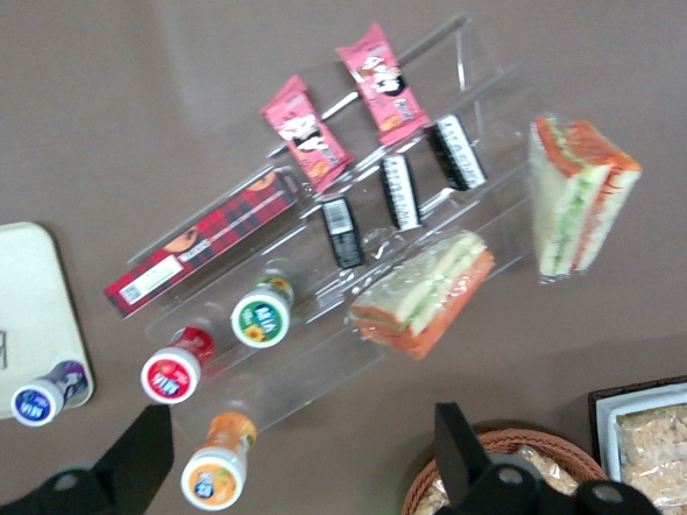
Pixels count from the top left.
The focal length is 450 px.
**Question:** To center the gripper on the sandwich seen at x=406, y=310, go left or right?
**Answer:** Right.

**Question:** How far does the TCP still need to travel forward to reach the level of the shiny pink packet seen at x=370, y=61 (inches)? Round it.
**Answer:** 14 inches.

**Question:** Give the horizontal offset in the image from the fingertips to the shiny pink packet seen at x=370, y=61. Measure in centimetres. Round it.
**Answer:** Right 5 centimetres.

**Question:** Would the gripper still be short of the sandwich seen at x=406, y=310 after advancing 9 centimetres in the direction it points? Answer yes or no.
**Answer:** Yes.

